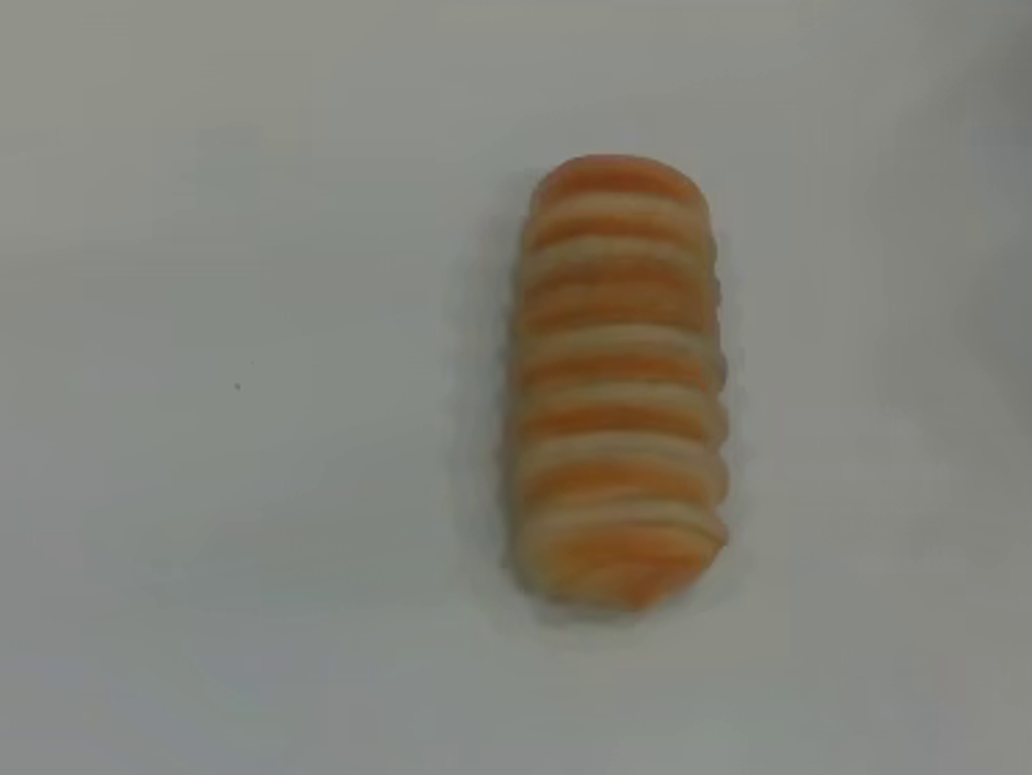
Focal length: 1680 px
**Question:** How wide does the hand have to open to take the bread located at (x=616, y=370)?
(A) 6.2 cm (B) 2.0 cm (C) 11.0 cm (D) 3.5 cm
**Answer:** A

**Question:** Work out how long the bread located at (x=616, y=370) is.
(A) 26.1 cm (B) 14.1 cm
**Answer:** B

